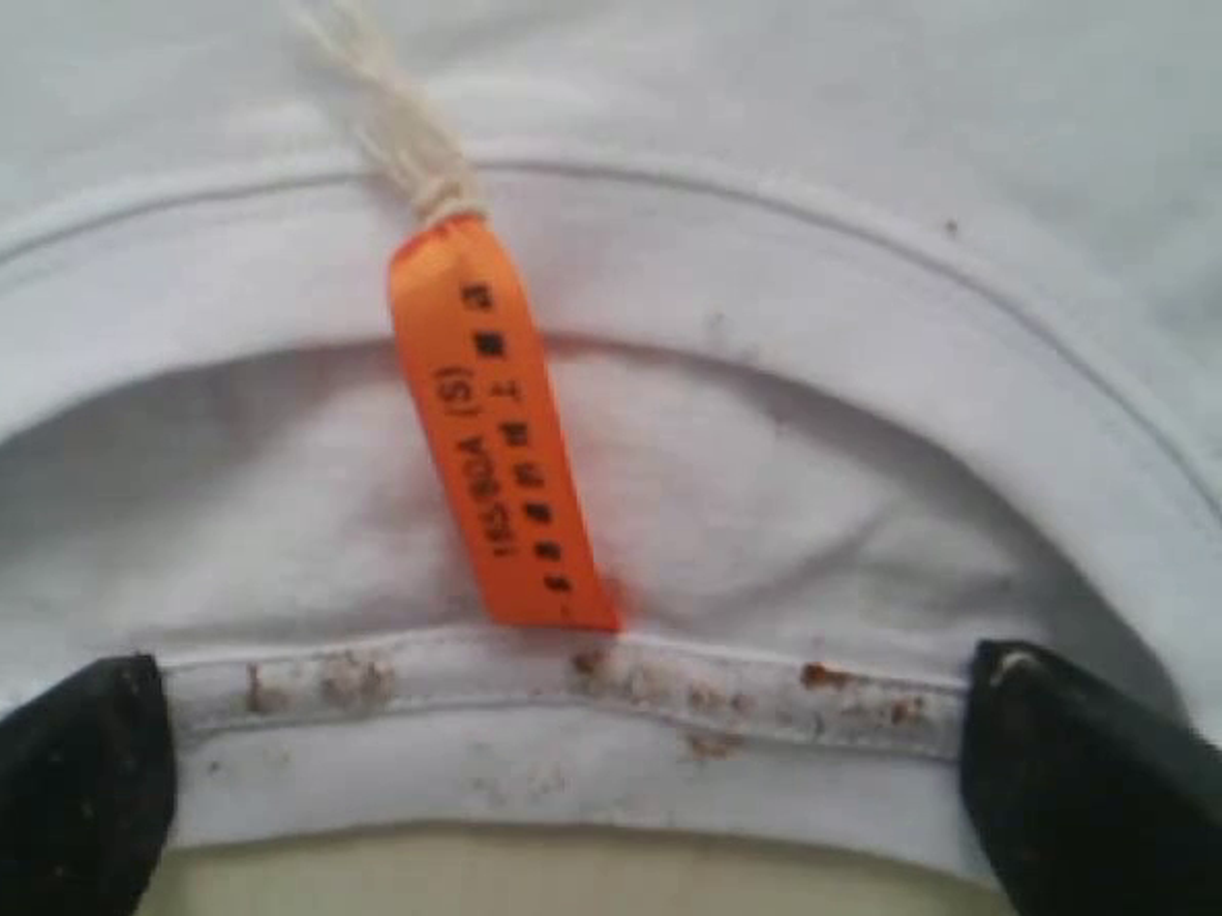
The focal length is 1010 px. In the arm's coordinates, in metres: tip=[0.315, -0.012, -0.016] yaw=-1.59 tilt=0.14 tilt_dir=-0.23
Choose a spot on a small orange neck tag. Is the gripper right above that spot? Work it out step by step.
Small orange neck tag: at (466, 331)
Spot straight below the gripper: (568, 700)
Gap right in the image ≈ -0.011 m
Gap up in the image ≈ 0.047 m
Image right, in the arm's axes = (cos(yaw), sin(yaw)) = (cos(-1.59), sin(-1.59)) = (-0.019, -1.000)
Image up, in the arm's axes = (-sin(yaw), cos(yaw)) = (1.000, -0.019)
Move = gap right × image right + gap up × image up = -0.011 × (-0.019, -1.000) + 0.047 × (1.000, -0.019) = (0.047, 0.010) m
New position = tip + move = (0.315, -0.012) + (0.047, 0.010) = (0.362, -0.002) m
Length of the move = √(0.047² + 0.010²) = 0.048 m
Lined up (within 0.02 m)? 0.048 ≥ 0.02, so no
